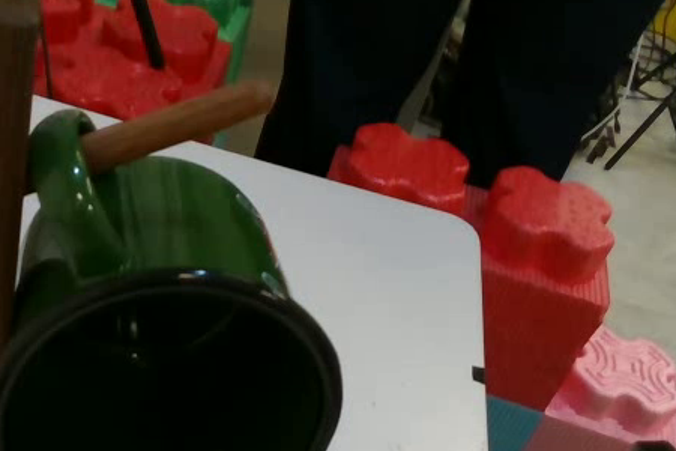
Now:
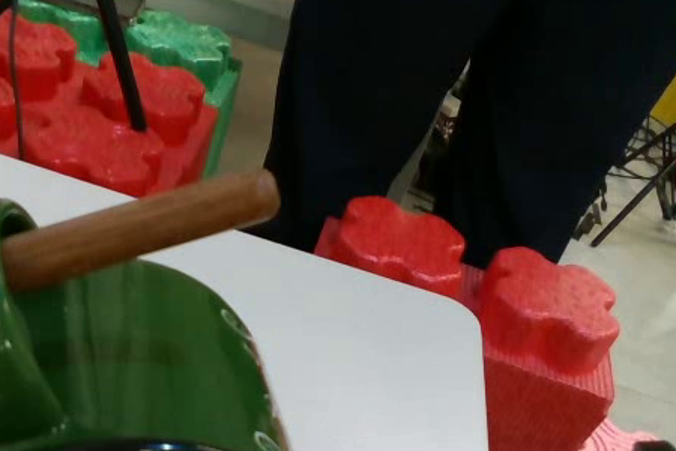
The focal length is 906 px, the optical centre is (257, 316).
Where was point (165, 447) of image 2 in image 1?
[198, 272]
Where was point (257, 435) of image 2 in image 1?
[264, 275]
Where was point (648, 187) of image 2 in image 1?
[660, 107]
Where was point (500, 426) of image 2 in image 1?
[504, 335]
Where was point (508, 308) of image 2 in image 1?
[509, 224]
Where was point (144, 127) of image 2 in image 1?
[163, 65]
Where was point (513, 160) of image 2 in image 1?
[514, 83]
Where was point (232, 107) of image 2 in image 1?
[244, 42]
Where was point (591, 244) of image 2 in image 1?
[604, 167]
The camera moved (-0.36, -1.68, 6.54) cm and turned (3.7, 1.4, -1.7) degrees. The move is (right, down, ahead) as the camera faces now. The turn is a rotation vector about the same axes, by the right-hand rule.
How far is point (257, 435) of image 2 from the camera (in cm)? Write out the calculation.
In image 1: (264, 275)
Lens distortion: small
Without the rotation = (264, 275) rotated by (-3.7, -1.4, 1.7) degrees = (242, 333)
Disparity in y = 333 − 435 = -102 px
Pixels from centre = 333 − 316 = 17 px
Depth = (focal length × move down − pixels from centre × move ahead) ÷ disparity = (906 × (-1.68) − 17 × 6.54) ÷ (-102) = (-1522.08 − 111.18) ÷ (-102) = -1633.26 ÷ (-102) = 16.0 cm
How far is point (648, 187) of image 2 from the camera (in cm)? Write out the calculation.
In image 1: (660, 107)
Lens distortion: small
Without the rotation = (660, 107) rotated by (-3.7, -1.4, 1.7) degrees = (634, 181)
Disparity in x = 634 − 648 = -14 px
Pixels from centre = 634 − 257 = 377 px
Depth = (focal length × move right − pixels from centre × move ahead) ÷ disparity = (906 × (-0.36) − 377 × 6.54) ÷ (-14) = (-326.16 − 2465.58) ÷ (-14) = -2791.74 ÷ (-14) = 199.4 cm
